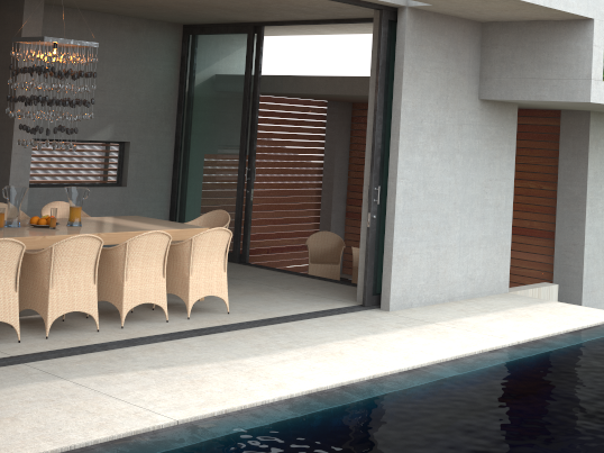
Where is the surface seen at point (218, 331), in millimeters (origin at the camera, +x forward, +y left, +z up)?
(9395, 744, -922)

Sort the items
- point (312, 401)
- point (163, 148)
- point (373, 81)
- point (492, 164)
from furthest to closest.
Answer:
point (163, 148), point (492, 164), point (373, 81), point (312, 401)

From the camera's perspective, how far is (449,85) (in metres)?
11.1

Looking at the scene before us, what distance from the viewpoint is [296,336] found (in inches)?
370

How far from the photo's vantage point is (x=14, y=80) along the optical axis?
12.0 meters

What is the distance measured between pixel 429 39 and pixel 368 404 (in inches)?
193

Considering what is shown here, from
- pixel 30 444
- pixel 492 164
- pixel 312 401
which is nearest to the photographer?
pixel 30 444

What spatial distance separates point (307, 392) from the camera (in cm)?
755

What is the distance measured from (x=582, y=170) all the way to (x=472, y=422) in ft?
24.7

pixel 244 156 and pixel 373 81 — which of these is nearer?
pixel 373 81

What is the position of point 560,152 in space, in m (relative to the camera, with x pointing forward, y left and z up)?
(13.88, -3.67, 1.02)

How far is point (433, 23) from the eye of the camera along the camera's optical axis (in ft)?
35.5

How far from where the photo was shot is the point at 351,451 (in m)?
6.26

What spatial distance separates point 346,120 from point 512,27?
6.14m

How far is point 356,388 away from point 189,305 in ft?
8.62

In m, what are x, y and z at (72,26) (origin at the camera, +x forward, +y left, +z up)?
(13.15, 3.02, 2.62)

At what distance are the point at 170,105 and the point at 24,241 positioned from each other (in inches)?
216

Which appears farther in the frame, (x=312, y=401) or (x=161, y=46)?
(x=161, y=46)

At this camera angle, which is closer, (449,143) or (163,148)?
(449,143)

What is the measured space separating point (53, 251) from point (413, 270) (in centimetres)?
403

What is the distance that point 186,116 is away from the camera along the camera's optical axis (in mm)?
14390

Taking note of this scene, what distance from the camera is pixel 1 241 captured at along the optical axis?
8314 millimetres

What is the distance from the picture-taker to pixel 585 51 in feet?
34.5
